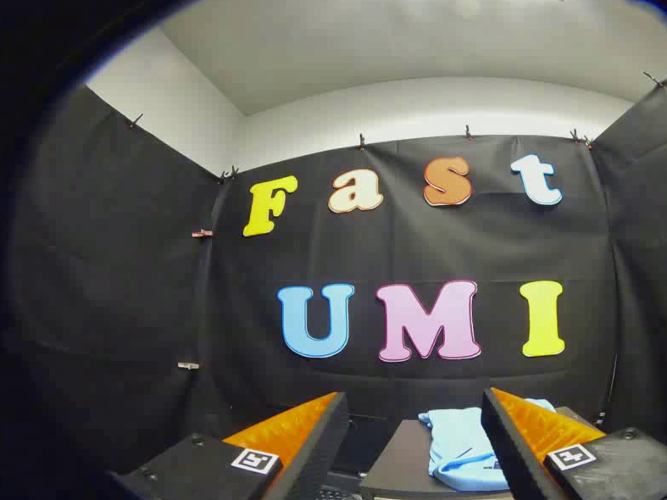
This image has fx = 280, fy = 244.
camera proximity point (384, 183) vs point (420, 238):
point (420, 238)
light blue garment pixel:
(461, 451)
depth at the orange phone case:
not in frame
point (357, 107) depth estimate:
1532 mm
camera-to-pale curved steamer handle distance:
pale curved steamer handle not found
